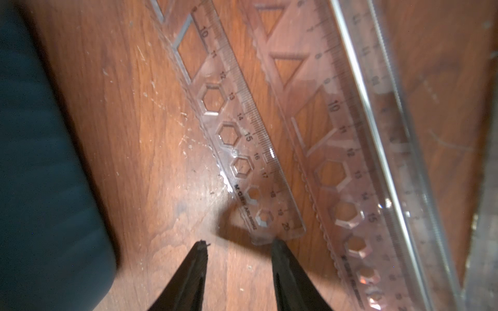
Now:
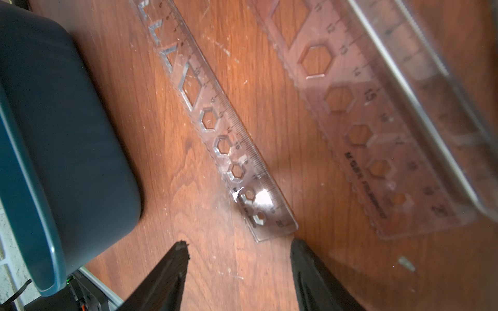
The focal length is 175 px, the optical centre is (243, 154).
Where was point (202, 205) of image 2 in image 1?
hidden
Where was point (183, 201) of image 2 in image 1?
[167, 260]
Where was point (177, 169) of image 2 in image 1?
[162, 228]
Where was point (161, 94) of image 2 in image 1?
[147, 144]
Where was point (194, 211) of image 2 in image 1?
hidden
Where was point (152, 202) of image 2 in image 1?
[122, 253]
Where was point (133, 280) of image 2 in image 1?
out of view
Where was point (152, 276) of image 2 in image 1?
on the gripper
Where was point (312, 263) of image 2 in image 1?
on the gripper
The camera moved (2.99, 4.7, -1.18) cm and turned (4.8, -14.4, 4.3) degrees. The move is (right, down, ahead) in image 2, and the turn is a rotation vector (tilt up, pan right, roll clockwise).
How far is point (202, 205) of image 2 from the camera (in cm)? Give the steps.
Same point in image 1: hidden, so can't triangulate
Estimated depth ≈ 12.4 cm
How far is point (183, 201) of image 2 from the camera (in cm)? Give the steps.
Same point in image 1: (167, 260)
Lens distortion: small, but non-square pixels can throw off triangulation
Estimated depth ≈ 13.3 cm
